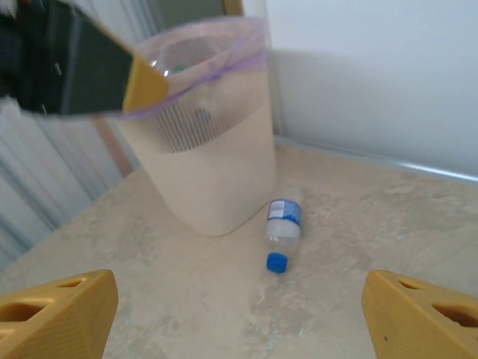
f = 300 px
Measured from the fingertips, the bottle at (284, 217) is 15.0 inches away.
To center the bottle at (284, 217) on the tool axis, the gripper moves 2.8 inches to the right and 7.6 inches down.
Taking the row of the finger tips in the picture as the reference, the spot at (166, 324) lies below it.
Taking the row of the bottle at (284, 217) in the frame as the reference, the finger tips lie below it.
